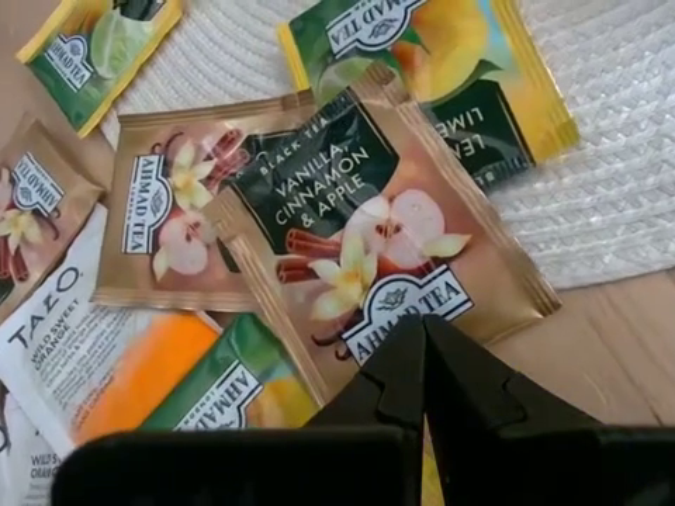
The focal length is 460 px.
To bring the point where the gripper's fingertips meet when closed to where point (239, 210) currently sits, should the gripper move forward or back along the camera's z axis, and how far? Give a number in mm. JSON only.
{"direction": "forward", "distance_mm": 22}

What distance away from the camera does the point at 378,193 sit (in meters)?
0.11

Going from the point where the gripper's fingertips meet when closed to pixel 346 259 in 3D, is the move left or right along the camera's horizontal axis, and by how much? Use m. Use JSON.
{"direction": "left", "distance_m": 0.020}

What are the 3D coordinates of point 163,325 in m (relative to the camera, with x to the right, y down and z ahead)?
(-0.049, 0.021, 0.137)

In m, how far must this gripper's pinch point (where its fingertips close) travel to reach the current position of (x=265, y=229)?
0.05

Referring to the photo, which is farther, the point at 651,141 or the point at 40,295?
the point at 40,295

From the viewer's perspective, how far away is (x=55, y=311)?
0.16 metres

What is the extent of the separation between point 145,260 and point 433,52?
0.10 metres

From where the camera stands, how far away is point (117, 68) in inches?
6.77

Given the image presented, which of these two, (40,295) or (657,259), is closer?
(657,259)

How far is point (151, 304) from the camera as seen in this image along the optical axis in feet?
0.45

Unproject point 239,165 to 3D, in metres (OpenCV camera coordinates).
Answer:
(-0.028, -0.026, 0.136)

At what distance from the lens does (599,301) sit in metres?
0.09

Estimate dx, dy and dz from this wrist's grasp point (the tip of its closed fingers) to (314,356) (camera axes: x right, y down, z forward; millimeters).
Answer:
(-28, 7, 7)

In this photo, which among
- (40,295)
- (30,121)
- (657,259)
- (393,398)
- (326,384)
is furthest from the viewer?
(30,121)

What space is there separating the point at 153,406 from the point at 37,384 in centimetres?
4.7

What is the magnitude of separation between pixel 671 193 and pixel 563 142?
1.00 inches

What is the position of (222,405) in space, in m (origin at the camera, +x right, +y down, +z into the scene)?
(-0.030, 0.040, 0.124)

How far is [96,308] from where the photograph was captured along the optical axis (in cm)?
15.0

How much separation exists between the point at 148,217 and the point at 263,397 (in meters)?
0.07

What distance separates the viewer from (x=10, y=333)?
0.17 m

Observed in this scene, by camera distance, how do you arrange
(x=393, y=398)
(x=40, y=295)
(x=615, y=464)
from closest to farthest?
(x=615, y=464) < (x=393, y=398) < (x=40, y=295)

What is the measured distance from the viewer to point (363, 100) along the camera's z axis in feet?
0.39

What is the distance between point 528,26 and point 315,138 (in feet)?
0.20

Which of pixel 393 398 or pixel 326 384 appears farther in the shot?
pixel 326 384

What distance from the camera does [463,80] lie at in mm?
110
